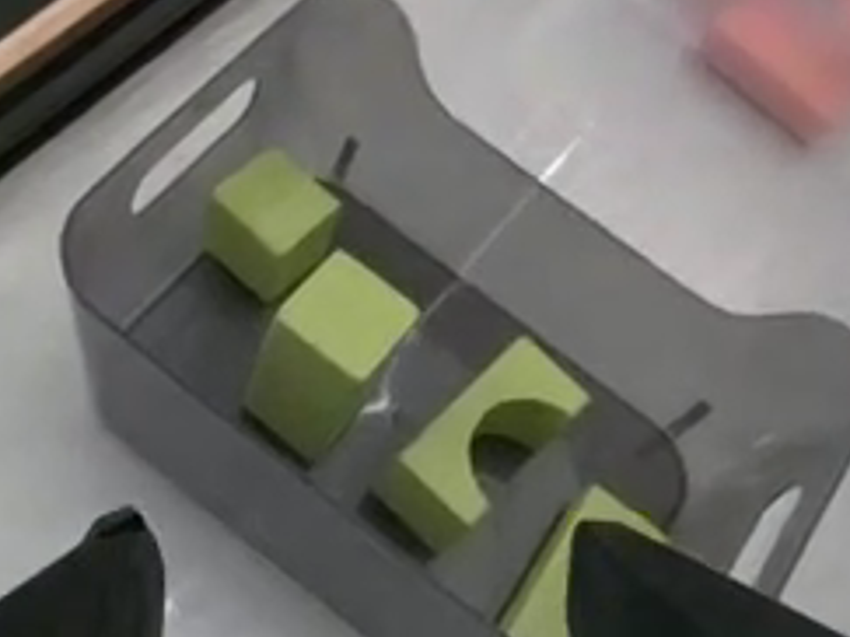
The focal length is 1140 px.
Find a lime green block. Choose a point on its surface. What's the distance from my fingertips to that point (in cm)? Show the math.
Where the fingertips would meet: pixel (374, 564), depth ~ 11.0 cm
Lime green block: pixel (341, 323), depth ~ 30.4 cm
Forward = object depth - fingertip depth = 30.4 - 11.0 = 19.4 cm
Right of the fingertips ~ 0.9 cm
Down from the fingertips ~ -3.1 cm
Distance = sqrt(forward**2 + right**2 + down**2) = sqrt(19.4**2 + 0.9**2 + (-3.1)**2) = 19.7 cm
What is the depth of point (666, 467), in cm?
37.9
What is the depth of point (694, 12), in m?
0.47
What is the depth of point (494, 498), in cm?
36.0
